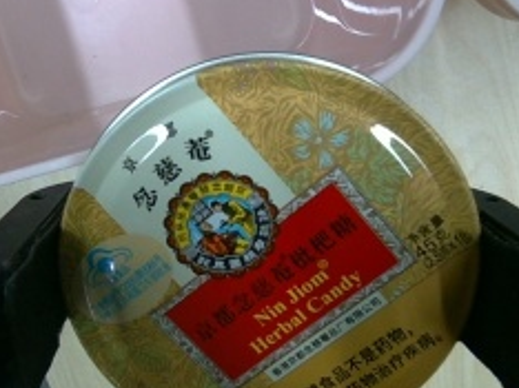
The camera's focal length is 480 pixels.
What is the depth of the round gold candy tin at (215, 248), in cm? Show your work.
Real size ≈ 6.2 cm
Endpoints: (63, 248), (477, 248)
Size in the image = 477 − 63 = 414 px
Depth = focal length × real size / size in the image = 480 × 6.2 / 414 = 7.2 cm
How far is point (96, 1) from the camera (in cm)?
22.2
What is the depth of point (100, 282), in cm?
7.2
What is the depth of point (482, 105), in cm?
23.5
